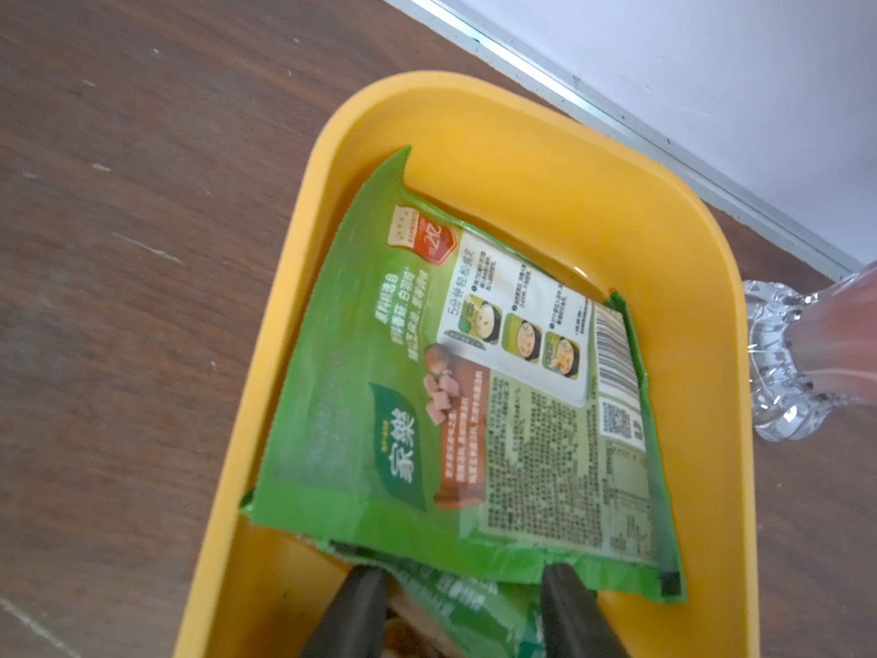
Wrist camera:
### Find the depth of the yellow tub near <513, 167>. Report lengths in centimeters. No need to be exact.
16 centimetres

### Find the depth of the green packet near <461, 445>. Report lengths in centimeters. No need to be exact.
13 centimetres

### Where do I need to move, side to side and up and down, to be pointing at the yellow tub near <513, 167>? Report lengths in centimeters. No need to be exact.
3 centimetres right, then 7 centimetres up

